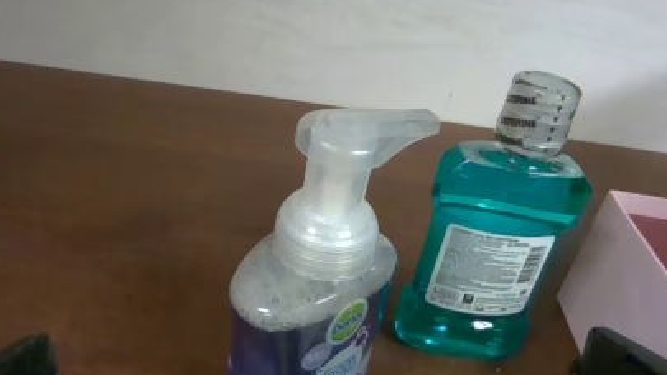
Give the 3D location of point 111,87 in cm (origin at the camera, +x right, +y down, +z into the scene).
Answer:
(-24.6, -11.0, 58.1)

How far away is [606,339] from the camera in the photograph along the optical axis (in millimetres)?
89

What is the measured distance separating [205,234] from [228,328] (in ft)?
0.31

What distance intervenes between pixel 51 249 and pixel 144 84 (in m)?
0.29

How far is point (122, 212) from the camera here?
0.40m

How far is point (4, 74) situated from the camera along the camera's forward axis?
576mm

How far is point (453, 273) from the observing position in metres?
0.29

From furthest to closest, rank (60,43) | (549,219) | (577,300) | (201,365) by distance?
(60,43) > (577,300) > (201,365) > (549,219)

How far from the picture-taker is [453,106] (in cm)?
61.9

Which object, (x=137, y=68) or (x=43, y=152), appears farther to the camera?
(x=137, y=68)

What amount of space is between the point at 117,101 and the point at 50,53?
0.12 meters

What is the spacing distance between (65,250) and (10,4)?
0.37 m

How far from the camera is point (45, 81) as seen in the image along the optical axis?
574mm

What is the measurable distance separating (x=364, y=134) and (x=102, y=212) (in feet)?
0.91

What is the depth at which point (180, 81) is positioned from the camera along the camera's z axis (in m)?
0.61

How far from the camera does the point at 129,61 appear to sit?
0.60 metres

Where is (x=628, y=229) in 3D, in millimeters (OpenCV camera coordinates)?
(171, 24, 313)

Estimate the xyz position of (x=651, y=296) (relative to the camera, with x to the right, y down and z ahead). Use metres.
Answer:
(0.166, 0.057, 0.283)

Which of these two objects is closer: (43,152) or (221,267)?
(221,267)

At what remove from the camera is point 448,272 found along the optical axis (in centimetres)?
29.1

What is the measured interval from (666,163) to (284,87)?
45.0 cm

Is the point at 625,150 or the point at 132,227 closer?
the point at 132,227

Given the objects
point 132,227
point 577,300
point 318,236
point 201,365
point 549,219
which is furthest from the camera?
point 132,227
